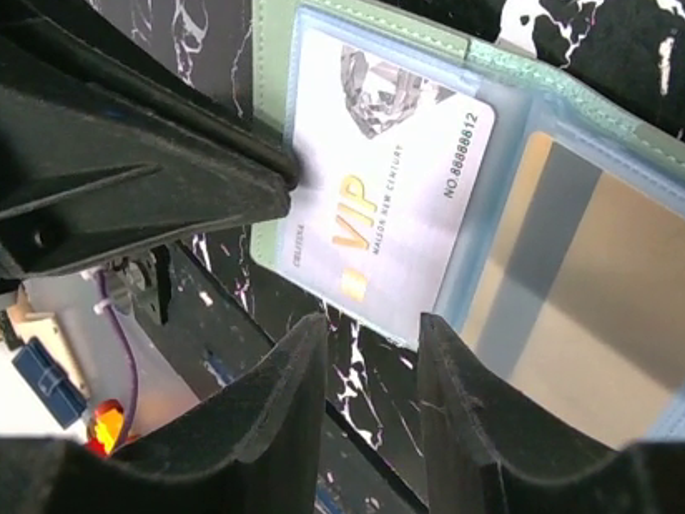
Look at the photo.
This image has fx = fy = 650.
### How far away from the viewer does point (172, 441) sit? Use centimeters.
7.9 cm

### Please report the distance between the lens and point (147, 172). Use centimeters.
17.3 cm

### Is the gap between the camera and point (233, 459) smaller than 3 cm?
no

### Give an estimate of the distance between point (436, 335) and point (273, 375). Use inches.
1.5 in

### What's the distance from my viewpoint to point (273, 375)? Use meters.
0.106 m

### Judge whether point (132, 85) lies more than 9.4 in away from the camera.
no

